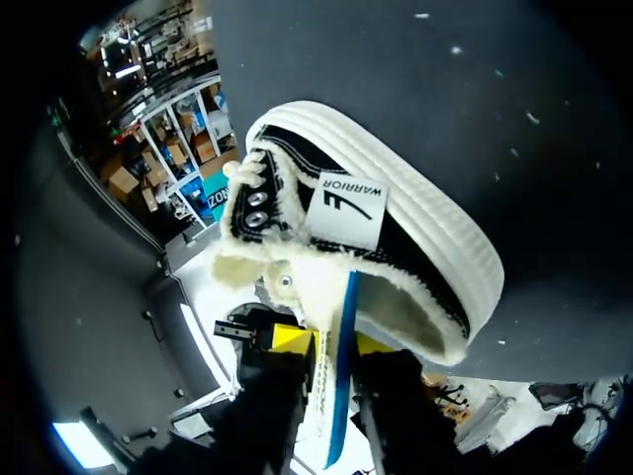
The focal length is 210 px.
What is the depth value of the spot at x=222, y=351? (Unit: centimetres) 293.5 centimetres
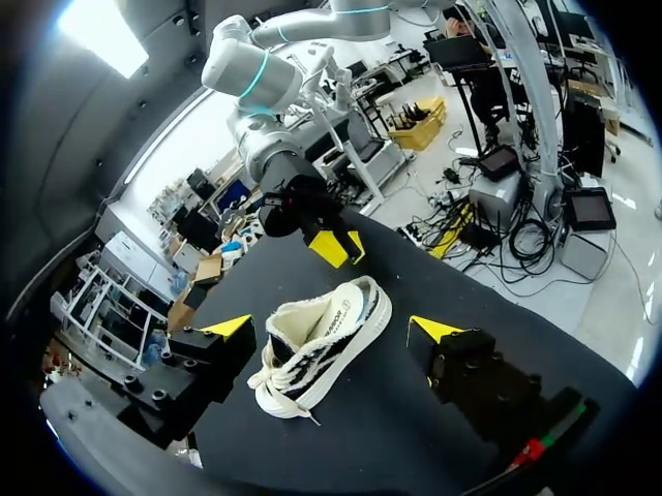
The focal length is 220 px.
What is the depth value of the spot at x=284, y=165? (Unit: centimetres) 27.9 centimetres
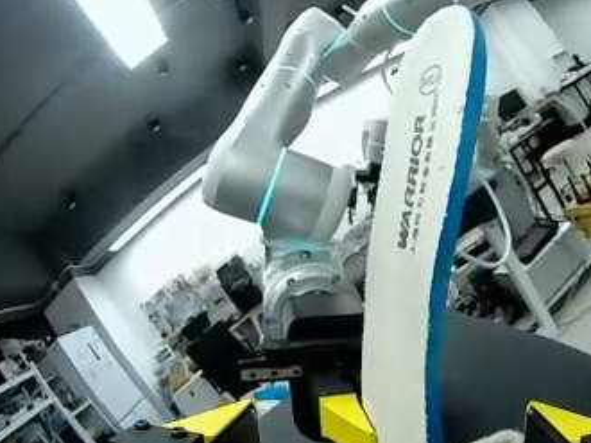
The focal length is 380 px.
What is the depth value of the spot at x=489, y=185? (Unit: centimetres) 126.6 centimetres
